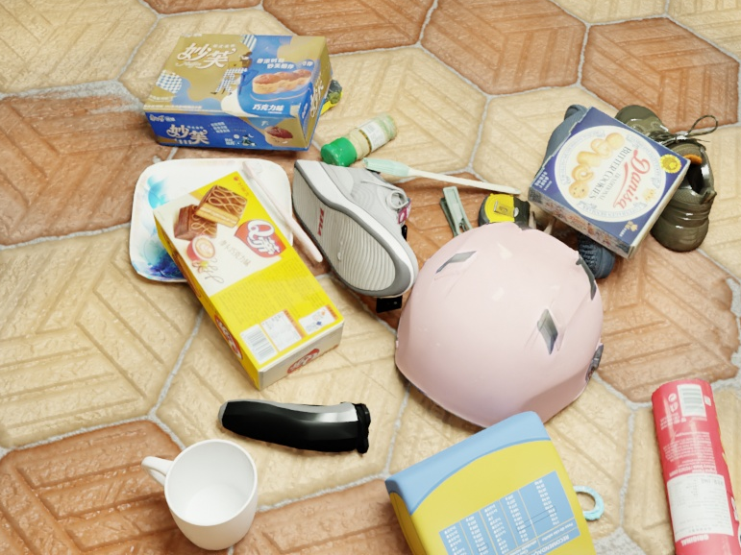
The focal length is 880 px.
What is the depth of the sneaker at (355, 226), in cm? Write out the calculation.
Edges: (377, 176), (377, 311)
Real size across the view ≈ 16.0 cm
Size in the image = 311 − 176 = 135 px
Distance = focal length × real size / size in the image = 880 × 16.0 / 135 = 104.3 cm
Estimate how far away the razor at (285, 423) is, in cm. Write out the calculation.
Edges: (219, 421), (369, 425)
Real size across the view ≈ 15.4 cm
Size in the image = √((369 − 219)² + (425 − 421)²) = 150 px
Distance = focal length × real size / size in the image = 880 × 15.4 / 150 = 90.3 cm
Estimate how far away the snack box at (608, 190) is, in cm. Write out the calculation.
Edges: (548, 146), (662, 213)
Real size across the view ≈ 16.0 cm
Size in the image = √((662 − 548)² + (213 − 146)²) = 132 px
Distance = focal length × real size / size in the image = 880 × 16.0 / 132 = 106.7 cm
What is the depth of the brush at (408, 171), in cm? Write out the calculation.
Edges: (363, 159), (518, 194)
Real size across the view ≈ 20.5 cm
Size in the image = √((518 − 363)² + (194 − 159)²) = 159 px
Distance = focal length × real size / size in the image = 880 × 20.5 / 159 = 113.5 cm
